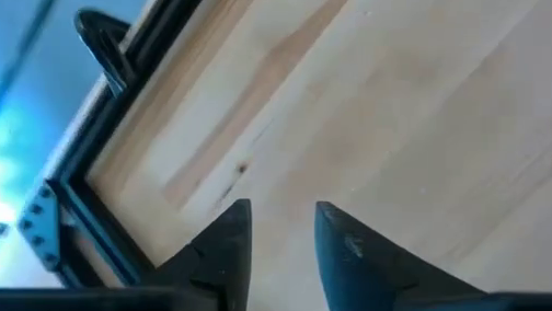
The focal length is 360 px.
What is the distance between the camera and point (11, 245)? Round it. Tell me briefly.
Around 35 centimetres.
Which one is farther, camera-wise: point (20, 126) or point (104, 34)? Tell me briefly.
Point (20, 126) is further away.
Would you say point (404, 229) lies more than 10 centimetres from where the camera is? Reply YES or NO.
YES.
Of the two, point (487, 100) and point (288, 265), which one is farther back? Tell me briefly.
That would be point (288, 265).
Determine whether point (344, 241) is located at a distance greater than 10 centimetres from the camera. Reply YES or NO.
NO.
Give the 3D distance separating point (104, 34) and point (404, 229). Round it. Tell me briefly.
Straight line: 27 centimetres.
